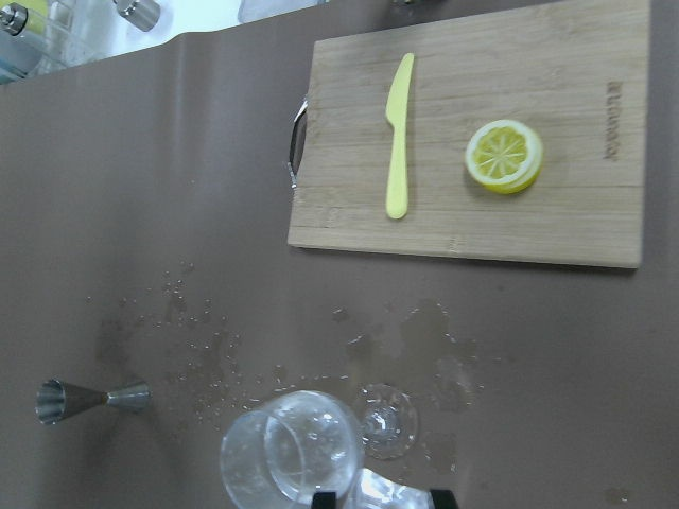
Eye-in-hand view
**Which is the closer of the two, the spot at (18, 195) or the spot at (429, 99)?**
Of the spot at (18, 195) and the spot at (429, 99), the one in front from the camera's view is the spot at (429, 99).

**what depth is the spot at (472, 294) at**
The distance from the camera to the spot at (472, 294) is 0.449 m.

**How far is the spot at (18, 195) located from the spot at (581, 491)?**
Taking depth into account, the spot at (18, 195) and the spot at (581, 491) are 0.895 m apart.

